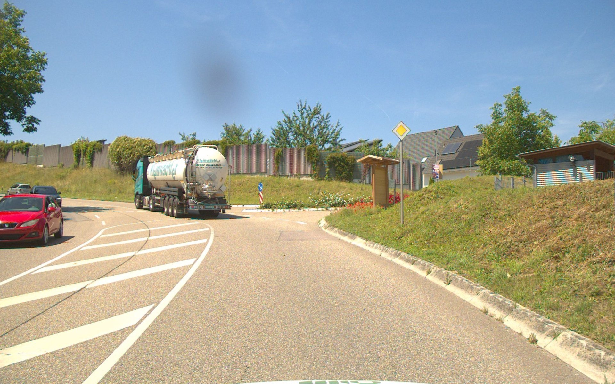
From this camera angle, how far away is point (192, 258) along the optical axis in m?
11.7

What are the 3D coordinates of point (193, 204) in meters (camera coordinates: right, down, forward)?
(-6.22, 0.76, 27.04)

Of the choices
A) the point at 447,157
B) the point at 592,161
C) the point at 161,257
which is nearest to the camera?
the point at 161,257

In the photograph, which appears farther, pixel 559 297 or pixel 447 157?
pixel 447 157

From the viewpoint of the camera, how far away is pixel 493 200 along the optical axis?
12.1 meters

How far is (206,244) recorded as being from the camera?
14.9 metres

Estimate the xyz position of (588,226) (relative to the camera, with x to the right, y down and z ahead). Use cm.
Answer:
(420, 54, 787)

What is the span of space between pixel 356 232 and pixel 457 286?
796cm

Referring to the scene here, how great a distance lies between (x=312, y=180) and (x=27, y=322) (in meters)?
46.0

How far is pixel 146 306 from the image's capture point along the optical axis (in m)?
6.79

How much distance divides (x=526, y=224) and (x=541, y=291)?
3.32 metres

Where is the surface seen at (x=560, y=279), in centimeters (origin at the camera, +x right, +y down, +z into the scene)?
(315, 110, 657)

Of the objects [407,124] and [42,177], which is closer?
[407,124]

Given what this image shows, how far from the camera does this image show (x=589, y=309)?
5.41m

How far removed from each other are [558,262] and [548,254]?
1.95 feet

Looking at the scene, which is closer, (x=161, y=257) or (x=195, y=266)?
(x=195, y=266)

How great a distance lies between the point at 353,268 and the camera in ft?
32.1

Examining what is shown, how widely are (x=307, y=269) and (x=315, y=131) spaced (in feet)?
158

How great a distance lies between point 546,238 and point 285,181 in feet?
143

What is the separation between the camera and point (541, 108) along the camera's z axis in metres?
35.7

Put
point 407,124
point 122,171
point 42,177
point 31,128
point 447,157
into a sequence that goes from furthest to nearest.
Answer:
point 42,177 → point 447,157 → point 122,171 → point 31,128 → point 407,124

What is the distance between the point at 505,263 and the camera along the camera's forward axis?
815 centimetres

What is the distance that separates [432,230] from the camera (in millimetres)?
12532
